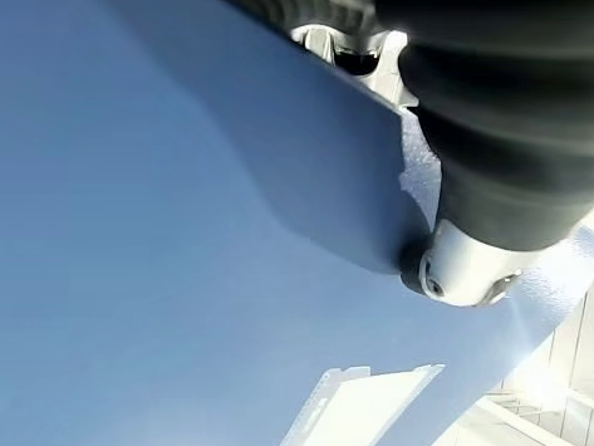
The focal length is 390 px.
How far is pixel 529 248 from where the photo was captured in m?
0.081

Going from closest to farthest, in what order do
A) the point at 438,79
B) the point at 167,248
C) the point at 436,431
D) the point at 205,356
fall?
the point at 438,79
the point at 167,248
the point at 205,356
the point at 436,431

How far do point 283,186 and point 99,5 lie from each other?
0.157 feet

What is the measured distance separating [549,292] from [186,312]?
0.558 ft

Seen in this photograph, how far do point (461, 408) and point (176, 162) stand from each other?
0.205 m

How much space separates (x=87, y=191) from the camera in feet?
0.253

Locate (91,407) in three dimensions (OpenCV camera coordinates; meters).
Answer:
(-0.053, 0.048, 0.102)

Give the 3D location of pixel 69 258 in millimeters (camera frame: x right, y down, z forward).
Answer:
(-46, 7, 82)

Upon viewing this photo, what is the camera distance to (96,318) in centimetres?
9.0

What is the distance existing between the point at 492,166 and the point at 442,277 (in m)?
0.044

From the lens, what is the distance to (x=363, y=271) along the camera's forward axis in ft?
0.398

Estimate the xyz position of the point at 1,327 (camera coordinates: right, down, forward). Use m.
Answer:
(-0.060, 0.021, 0.082)

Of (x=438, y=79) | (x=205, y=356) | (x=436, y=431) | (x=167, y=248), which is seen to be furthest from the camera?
(x=436, y=431)

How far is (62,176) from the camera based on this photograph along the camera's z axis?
74mm

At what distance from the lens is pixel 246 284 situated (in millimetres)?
105

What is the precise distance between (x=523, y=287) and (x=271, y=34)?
0.154m

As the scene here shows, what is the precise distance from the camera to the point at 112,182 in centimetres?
7.8

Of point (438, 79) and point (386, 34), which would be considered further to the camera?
point (386, 34)

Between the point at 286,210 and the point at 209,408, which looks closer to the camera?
the point at 286,210

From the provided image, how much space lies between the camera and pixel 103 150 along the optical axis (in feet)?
0.246

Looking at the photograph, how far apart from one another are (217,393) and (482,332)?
0.399 ft

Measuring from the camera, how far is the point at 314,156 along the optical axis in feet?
0.313

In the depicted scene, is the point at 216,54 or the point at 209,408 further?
the point at 209,408
